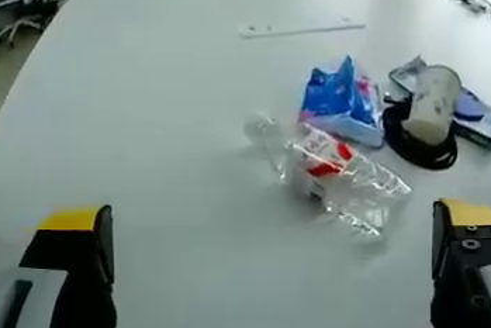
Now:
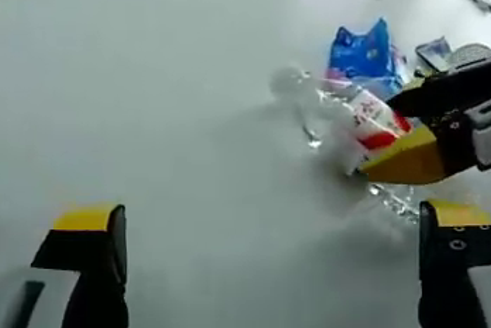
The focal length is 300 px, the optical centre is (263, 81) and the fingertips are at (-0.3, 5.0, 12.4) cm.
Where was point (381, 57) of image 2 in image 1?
[347, 92]
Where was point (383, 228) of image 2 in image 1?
[344, 240]
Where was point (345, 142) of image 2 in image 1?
[299, 173]
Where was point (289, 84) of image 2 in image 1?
[258, 131]
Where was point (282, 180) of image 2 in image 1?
[256, 206]
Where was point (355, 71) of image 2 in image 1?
[325, 108]
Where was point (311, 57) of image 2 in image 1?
[291, 97]
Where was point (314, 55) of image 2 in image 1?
[293, 95]
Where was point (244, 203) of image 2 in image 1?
[226, 225]
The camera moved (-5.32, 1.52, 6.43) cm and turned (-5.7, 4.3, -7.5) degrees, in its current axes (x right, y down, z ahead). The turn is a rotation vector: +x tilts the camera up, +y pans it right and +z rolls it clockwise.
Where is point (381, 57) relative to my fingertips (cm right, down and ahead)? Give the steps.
Match in image 1: (347, 92)
Lens distortion: too large to triangulate
Depth by eye ~ 31.6 cm
Right of the camera ~ 13.2 cm
Down from the camera ~ -2.7 cm
Offset = (right, down, depth) - fingertips = (13.2, -2.7, 31.6) - (-0.3, 5.0, 12.4) = (13.5, -7.7, 19.2) cm
Between the fingers? no
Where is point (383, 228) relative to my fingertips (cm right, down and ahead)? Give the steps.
Match in image 1: (344, 240)
Lens distortion: too large to triangulate
Depth by eye ~ 18.6 cm
Right of the camera ~ 8.7 cm
Down from the camera ~ 10.7 cm
Offset = (right, down, depth) - fingertips = (8.7, 10.7, 18.6) - (-0.3, 5.0, 12.4) = (9.0, 5.7, 6.2) cm
Between the fingers? no
